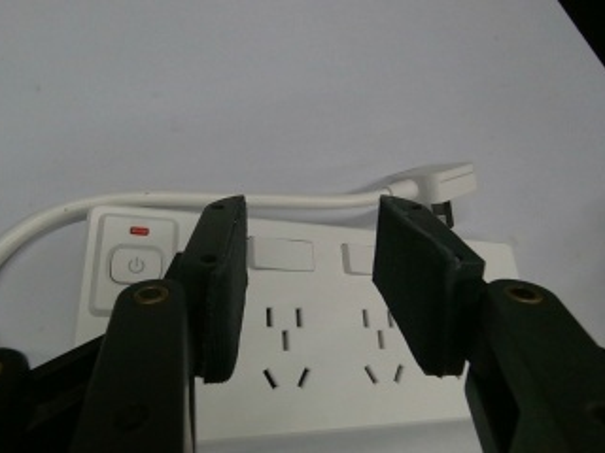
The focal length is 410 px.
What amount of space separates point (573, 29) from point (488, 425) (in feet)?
1.549

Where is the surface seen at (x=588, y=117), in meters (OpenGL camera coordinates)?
(0.245, 0.093, -0.361)

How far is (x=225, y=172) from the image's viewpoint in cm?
20.6

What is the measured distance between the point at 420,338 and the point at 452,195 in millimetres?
148

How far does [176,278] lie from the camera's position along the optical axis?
0.081 m

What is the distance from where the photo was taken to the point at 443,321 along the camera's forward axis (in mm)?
80

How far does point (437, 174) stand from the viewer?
21.3cm

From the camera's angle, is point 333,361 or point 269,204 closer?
point 333,361

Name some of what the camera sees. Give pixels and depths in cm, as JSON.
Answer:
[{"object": "power strip", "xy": [337, 284], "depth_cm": 17.7}]

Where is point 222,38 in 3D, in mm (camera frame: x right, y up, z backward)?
(-47, 109, -235)

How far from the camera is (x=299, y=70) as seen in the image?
0.814 ft

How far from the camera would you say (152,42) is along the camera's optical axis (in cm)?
21.6

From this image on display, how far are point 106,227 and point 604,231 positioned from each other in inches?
13.31

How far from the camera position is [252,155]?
0.216 metres

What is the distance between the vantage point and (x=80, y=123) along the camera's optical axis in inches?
7.31

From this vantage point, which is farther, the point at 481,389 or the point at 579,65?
the point at 579,65

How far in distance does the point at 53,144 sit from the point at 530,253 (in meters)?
0.280

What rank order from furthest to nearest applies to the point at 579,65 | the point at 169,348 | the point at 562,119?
the point at 579,65, the point at 562,119, the point at 169,348
